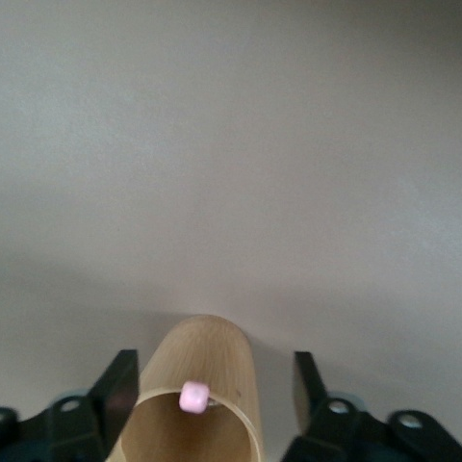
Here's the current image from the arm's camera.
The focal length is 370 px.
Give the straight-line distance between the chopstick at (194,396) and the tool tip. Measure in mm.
Distance is 27mm.
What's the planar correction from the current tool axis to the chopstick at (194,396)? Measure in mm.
Move the gripper 12mm to the left and 21mm down.
